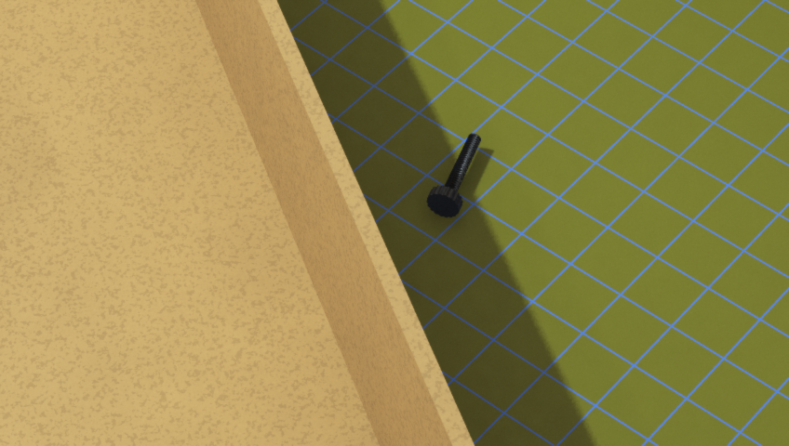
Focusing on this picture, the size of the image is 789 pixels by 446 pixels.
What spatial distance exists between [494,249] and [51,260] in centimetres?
12.1

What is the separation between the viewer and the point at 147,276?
0.66 metres

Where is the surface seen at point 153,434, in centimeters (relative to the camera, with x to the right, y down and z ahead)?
(-6.2, 5.4, 62.1)

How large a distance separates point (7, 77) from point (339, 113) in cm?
9.7

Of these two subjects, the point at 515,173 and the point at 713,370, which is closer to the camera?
the point at 713,370

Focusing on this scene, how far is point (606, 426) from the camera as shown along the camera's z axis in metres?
0.62

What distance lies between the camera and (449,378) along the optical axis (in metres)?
0.64

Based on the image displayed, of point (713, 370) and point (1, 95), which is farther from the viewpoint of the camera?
point (1, 95)

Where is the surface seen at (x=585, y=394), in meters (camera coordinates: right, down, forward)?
(0.050, 0.045, 0.632)

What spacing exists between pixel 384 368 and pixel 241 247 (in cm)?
9.1

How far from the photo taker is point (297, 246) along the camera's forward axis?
661 millimetres

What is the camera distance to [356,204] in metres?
0.58

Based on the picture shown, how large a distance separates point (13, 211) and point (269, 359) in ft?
0.29

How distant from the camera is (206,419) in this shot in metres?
0.62

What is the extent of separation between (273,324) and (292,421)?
0.03m

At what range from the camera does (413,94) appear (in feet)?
2.30

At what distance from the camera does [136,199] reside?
0.67 m

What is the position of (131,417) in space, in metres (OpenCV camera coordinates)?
(-0.068, 0.050, 0.625)

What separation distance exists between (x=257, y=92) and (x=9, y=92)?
8.4 cm

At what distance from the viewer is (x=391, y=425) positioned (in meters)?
0.59
